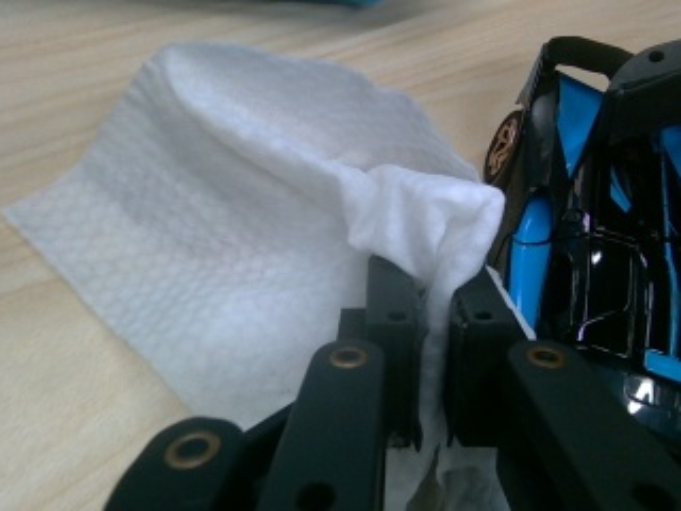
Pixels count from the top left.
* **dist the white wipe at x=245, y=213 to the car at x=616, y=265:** 8.0 cm.
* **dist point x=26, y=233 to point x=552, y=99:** 12.8 cm.
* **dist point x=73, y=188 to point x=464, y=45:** 12.8 cm.
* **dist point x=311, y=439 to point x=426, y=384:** 3.4 cm.
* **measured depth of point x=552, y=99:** 11.4 cm.
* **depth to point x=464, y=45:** 15.6 cm.
